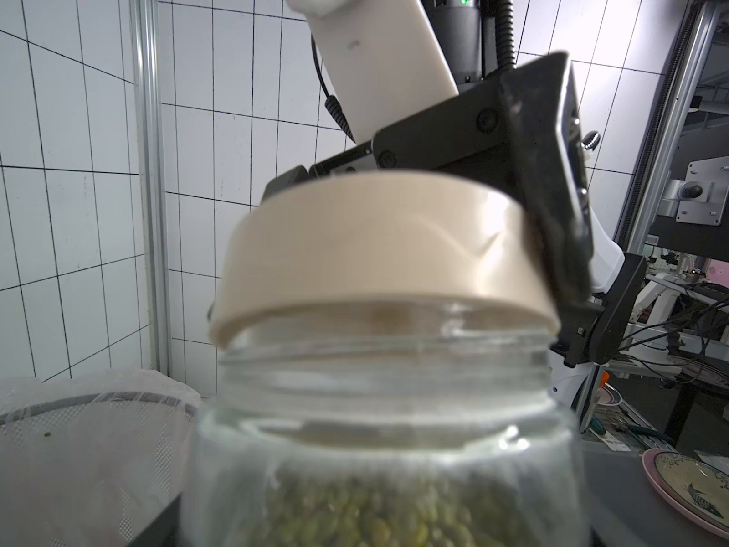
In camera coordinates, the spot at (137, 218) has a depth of 675 mm.
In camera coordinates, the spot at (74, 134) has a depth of 532 mm.
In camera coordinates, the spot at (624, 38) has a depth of 538 mm.
